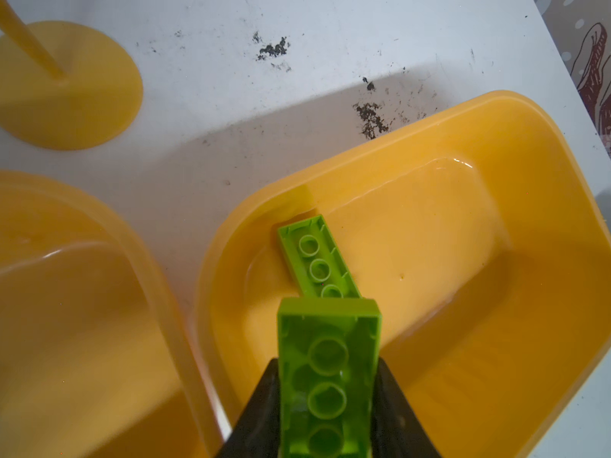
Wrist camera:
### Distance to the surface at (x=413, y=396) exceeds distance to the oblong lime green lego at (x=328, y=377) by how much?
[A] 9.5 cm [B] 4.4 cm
[A] 9.5 cm

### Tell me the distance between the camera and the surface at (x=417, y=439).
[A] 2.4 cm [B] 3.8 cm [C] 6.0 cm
[C] 6.0 cm

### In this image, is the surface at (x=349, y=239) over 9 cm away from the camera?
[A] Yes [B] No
[A] Yes

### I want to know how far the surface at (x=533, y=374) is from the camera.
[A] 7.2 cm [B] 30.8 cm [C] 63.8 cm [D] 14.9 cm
[D] 14.9 cm

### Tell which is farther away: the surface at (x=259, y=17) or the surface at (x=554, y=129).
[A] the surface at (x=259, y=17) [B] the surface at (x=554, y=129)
[A] the surface at (x=259, y=17)

